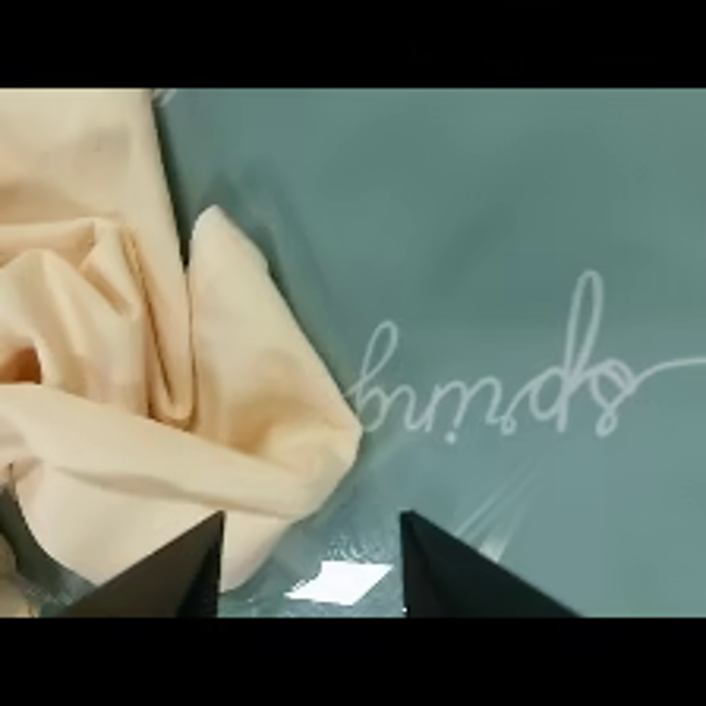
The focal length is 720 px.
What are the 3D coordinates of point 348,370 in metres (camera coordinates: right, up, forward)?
(0.015, 0.008, 0.256)

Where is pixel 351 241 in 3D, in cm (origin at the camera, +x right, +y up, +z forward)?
(1.5, 5.0, 23.8)

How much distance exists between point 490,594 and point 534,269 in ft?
0.332

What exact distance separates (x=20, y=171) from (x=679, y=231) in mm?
263

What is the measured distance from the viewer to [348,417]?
0.254m

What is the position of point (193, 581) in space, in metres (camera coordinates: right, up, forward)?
(-0.024, -0.041, 0.156)

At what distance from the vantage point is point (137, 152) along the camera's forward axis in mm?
276

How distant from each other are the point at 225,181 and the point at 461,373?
0.364 ft

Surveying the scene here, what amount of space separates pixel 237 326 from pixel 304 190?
0.053m

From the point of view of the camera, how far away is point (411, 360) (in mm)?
239

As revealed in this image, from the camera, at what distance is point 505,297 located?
21.2cm

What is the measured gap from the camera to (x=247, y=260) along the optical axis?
0.837ft

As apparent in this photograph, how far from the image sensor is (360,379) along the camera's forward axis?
25.4 centimetres

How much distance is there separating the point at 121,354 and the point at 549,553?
0.170 m

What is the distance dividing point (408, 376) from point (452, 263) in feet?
0.139

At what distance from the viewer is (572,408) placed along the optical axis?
211 mm

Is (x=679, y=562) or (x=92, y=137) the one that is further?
(x=92, y=137)

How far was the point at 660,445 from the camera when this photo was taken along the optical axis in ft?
0.651

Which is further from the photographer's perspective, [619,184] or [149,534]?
[149,534]

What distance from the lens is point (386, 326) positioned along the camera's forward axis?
0.240 m
